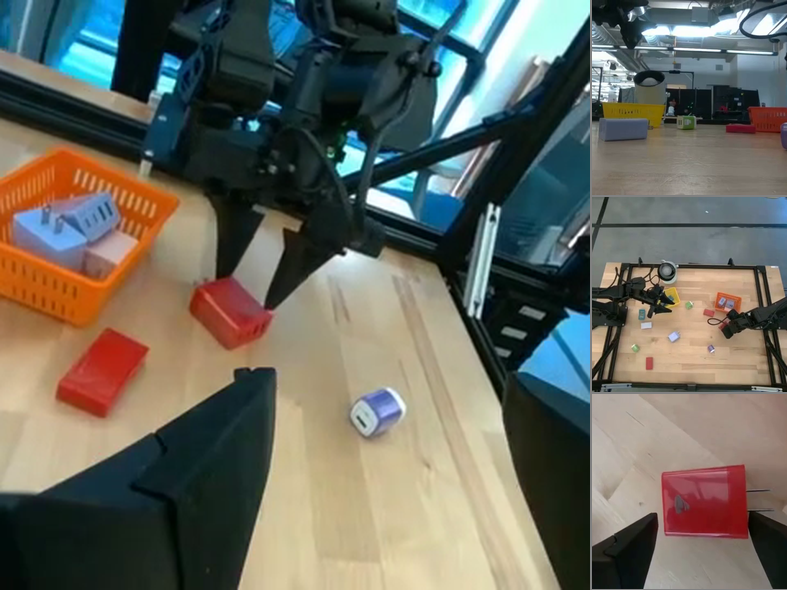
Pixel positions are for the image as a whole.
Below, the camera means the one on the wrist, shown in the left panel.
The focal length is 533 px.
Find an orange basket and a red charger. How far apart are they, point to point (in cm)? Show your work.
Orange basket: at (56, 230), depth ≈ 37.5 cm
Red charger: at (230, 312), depth ≈ 44.7 cm
Gap in the image plane ≈ 12.4 cm
Depth gap = 44.7 − 37.5 = 7.2 cm
Straight-line distance = √(gap in the image plane² + depth gap²) = √(12.4² + 7.2²) = 14.3 cm
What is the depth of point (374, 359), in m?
0.530
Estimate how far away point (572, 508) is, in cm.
7.9
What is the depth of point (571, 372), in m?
2.606
